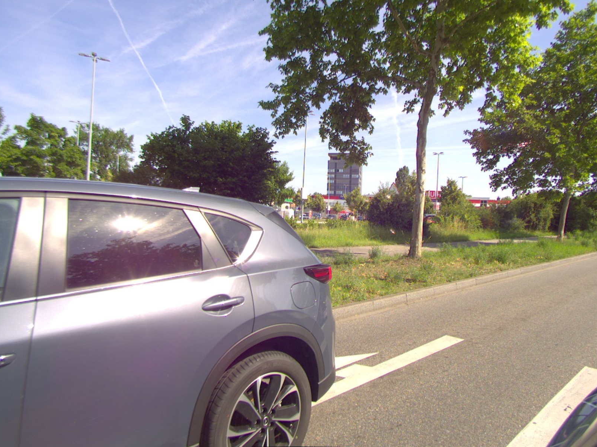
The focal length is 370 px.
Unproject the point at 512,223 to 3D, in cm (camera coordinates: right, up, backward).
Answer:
(2055, -2, -3573)

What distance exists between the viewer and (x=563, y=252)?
14.6 m

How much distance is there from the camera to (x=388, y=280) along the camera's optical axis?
8.21m

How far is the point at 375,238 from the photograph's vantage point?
21128mm

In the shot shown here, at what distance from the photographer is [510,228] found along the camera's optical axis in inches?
1331

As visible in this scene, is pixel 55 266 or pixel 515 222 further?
pixel 515 222

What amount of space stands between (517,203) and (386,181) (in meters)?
22.0

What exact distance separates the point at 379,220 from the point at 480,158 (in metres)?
6.72

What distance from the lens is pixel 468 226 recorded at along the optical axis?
29.3 meters

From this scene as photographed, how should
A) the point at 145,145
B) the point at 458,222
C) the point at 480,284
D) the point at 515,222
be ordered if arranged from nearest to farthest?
the point at 480,284 → the point at 145,145 → the point at 458,222 → the point at 515,222

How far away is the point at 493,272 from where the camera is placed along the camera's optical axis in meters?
9.91

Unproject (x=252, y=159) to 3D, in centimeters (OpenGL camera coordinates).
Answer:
(-174, 234, -1396)

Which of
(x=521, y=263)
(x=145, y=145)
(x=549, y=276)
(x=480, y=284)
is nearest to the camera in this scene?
(x=480, y=284)

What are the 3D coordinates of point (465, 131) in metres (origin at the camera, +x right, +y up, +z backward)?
(9.64, 5.10, -21.38)

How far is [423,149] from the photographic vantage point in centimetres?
1069

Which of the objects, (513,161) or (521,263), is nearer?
(521,263)

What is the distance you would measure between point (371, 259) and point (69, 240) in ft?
35.6

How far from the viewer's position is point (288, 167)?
42270 millimetres

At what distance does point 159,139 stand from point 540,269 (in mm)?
13667

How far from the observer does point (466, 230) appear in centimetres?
2735

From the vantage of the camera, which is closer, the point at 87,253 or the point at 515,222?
the point at 87,253

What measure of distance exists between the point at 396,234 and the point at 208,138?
44.7 ft

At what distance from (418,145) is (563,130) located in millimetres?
11617
